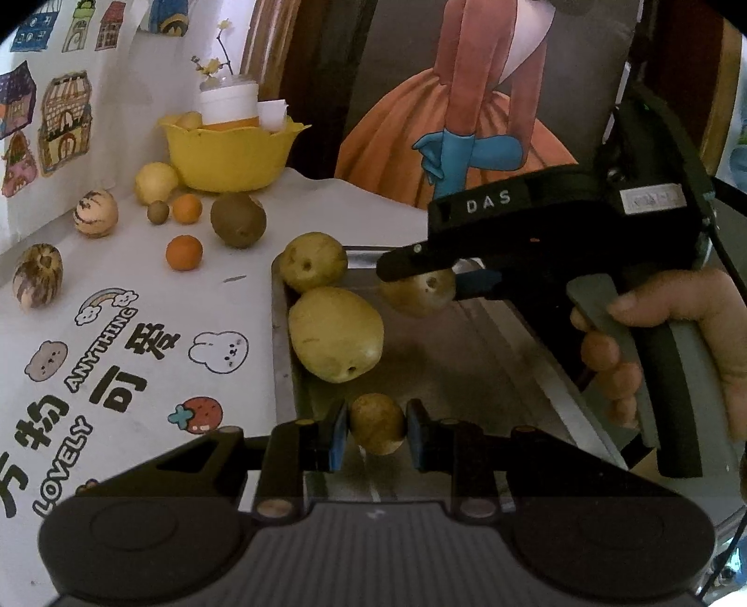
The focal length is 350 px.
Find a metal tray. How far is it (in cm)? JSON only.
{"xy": [473, 361], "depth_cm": 25.2}
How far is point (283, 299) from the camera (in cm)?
24.9
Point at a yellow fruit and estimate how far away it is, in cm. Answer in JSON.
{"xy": [335, 329], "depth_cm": 18.5}
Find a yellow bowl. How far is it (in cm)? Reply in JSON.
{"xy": [242, 158], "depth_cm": 36.5}
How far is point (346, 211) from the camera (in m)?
0.449
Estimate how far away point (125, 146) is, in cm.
30.8
